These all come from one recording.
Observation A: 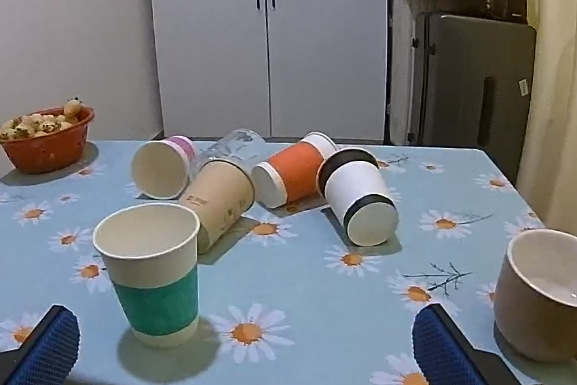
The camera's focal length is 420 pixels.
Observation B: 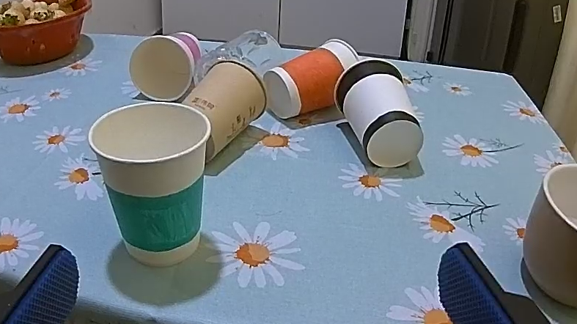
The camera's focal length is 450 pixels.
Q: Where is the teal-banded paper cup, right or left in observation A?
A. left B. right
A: A. left
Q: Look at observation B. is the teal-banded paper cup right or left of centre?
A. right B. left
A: B. left
